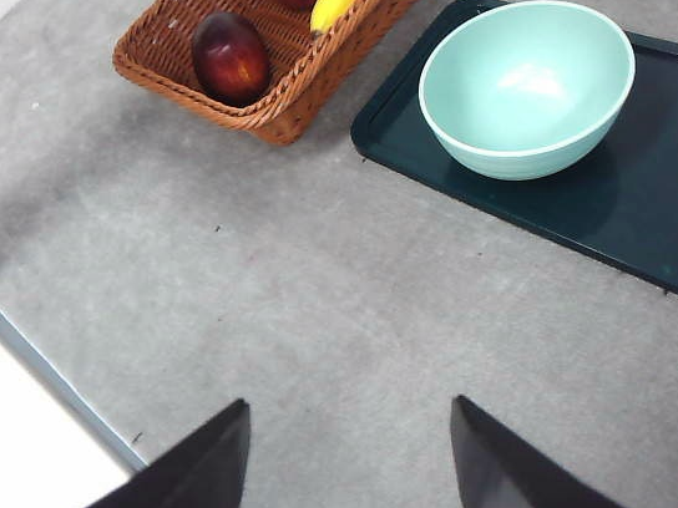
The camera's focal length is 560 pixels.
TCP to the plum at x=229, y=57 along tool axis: 353 mm.
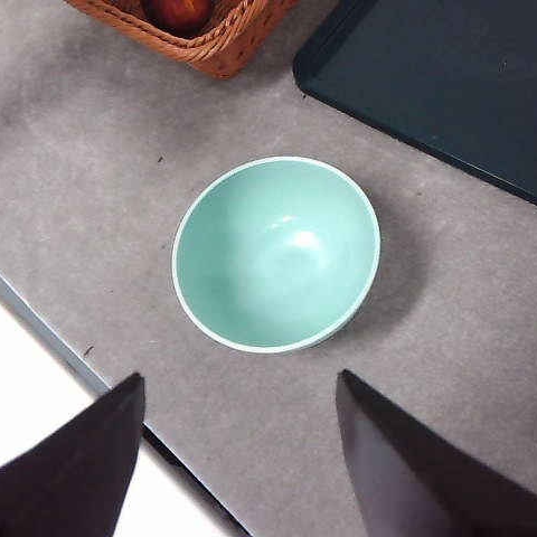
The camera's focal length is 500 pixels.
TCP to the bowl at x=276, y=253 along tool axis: 213 mm.
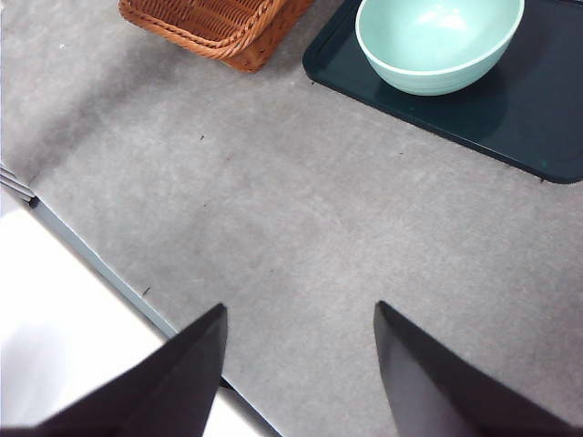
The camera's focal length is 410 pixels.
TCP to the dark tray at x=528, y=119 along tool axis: 214 mm.
